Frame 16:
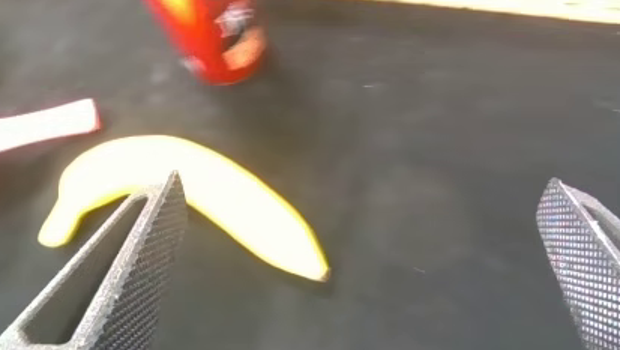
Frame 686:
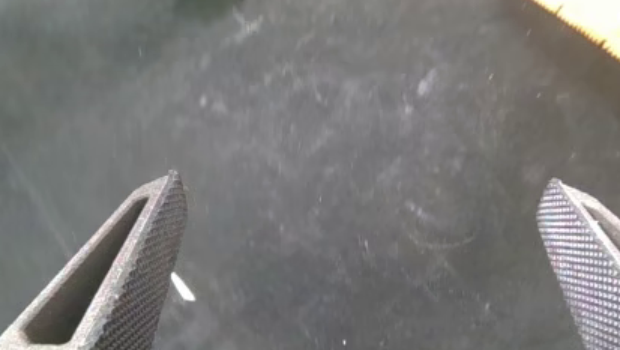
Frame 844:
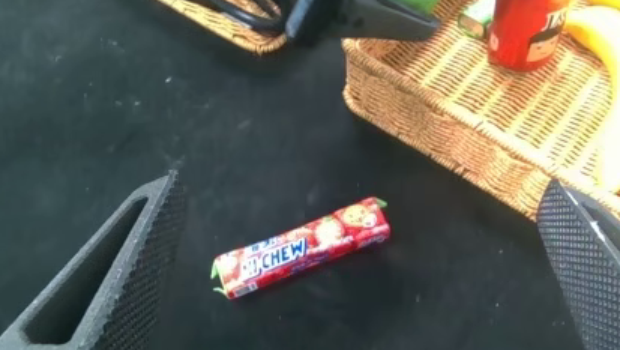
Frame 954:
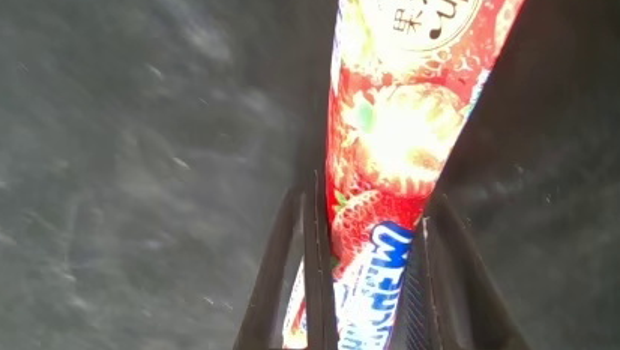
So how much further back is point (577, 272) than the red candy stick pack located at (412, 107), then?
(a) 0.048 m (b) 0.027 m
a
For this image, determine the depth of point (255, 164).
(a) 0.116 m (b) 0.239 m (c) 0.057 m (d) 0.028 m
a
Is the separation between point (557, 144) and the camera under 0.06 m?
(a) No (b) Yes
a
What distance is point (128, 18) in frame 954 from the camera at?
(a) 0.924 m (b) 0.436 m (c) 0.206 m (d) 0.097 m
d
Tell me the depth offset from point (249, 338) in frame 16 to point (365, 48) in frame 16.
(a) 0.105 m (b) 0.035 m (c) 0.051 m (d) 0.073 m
d
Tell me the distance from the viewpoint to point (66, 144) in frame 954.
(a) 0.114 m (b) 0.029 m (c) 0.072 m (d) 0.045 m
a
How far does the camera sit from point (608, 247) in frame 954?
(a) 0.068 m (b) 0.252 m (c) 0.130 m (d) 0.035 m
c
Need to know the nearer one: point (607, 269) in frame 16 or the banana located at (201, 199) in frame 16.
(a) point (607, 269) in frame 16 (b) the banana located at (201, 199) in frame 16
a
